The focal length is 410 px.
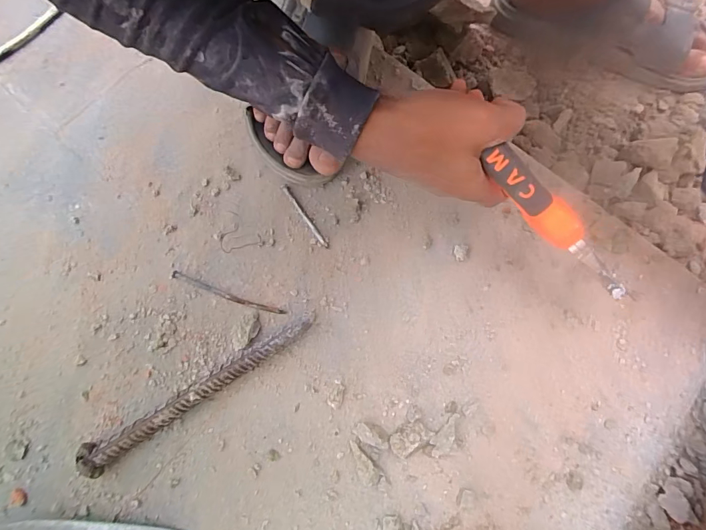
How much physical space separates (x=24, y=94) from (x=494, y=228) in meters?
0.483

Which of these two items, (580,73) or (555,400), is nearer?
(555,400)

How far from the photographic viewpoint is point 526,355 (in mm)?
346

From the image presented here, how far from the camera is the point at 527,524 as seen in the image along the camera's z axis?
310 millimetres

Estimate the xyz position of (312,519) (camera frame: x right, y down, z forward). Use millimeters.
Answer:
(-31, 194, 309)

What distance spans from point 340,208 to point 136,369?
224mm

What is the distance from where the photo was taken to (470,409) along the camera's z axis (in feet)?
1.089

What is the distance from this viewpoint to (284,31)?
0.238m

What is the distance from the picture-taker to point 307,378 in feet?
1.109

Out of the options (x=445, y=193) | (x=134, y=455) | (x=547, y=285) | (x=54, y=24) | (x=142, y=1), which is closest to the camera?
(x=142, y=1)

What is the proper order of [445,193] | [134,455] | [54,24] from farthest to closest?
1. [54,24]
2. [134,455]
3. [445,193]

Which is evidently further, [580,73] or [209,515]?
[580,73]

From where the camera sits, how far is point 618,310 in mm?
356

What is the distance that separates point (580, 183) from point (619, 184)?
0.108 ft

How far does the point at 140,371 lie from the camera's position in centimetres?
33.7

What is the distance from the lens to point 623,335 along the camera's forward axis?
350mm

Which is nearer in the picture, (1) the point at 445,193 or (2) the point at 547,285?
(1) the point at 445,193

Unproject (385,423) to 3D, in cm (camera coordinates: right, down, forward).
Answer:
(2.6, 12.8, 32.9)

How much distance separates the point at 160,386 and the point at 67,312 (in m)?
0.107

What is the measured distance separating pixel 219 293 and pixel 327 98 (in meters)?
0.201

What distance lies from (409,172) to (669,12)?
1.331ft

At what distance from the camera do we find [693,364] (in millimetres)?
345

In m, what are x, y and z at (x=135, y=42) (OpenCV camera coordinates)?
(-0.126, -0.129, 0.235)
